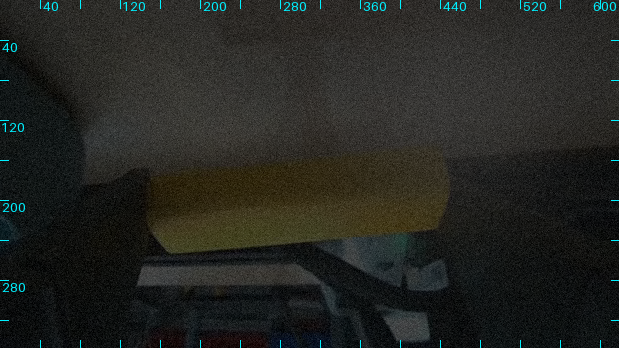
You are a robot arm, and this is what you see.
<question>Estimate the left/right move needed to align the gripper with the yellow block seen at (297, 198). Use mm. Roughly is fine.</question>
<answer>Left 2 mm.</answer>
